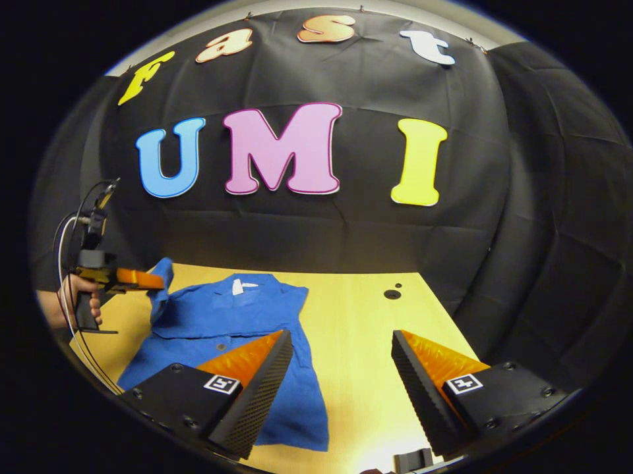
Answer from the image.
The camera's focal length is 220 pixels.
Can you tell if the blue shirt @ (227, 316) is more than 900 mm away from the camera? no
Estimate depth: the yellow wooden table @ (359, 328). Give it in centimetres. Approximately 49.5 cm.
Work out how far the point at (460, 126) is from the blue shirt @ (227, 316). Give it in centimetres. I get 102.5 cm.
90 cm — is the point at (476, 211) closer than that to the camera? yes
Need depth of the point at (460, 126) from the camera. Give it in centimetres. Somewhere near 51.8 cm.
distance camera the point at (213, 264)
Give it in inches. Approximately 32.0 in.
